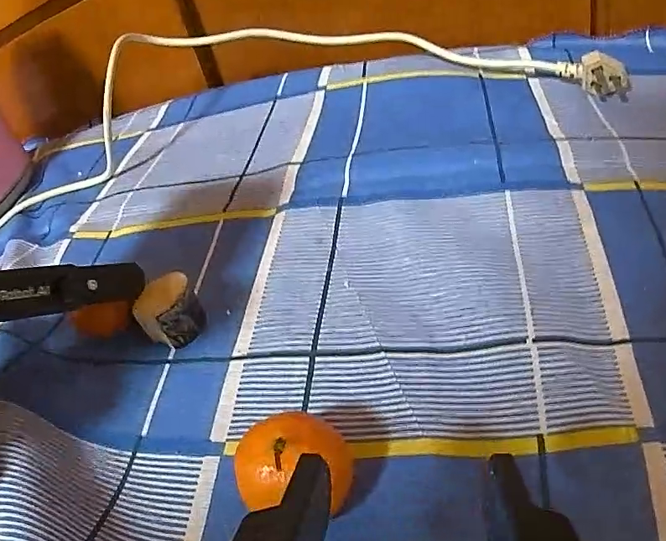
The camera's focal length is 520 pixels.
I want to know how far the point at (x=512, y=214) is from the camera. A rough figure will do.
I'd say 26 cm.
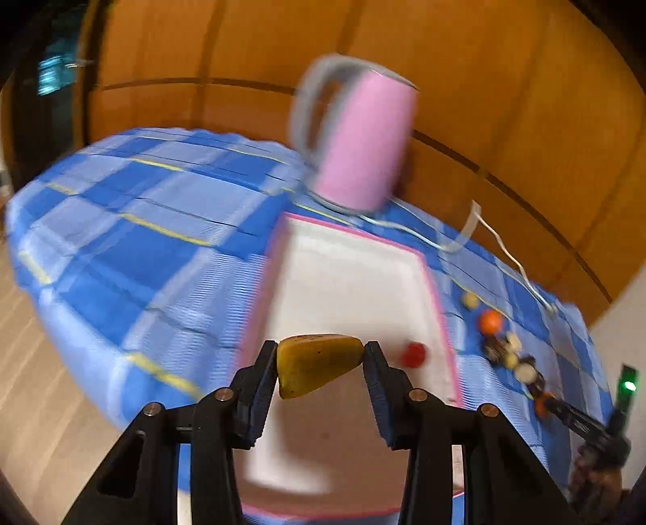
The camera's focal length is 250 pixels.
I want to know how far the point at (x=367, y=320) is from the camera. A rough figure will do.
I'd say 24 cm.
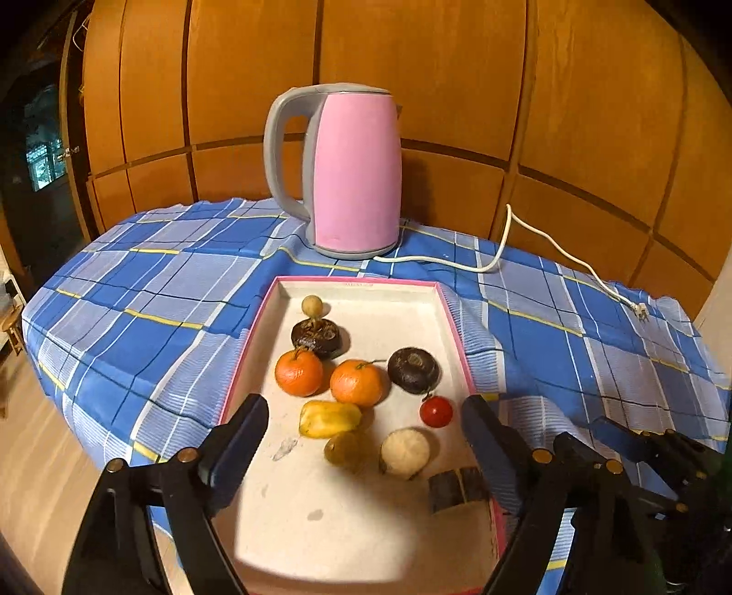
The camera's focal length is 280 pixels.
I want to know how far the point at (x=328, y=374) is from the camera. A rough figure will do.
I'd say 24 cm.
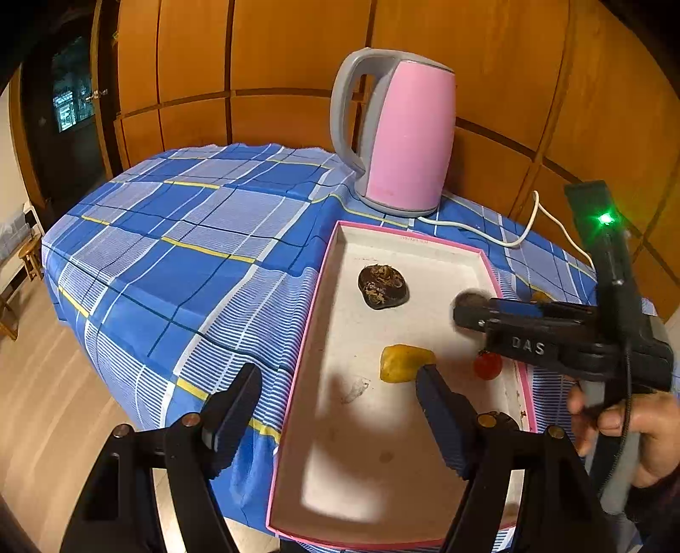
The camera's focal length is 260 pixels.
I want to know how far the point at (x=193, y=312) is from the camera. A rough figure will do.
I'd say 22 cm.
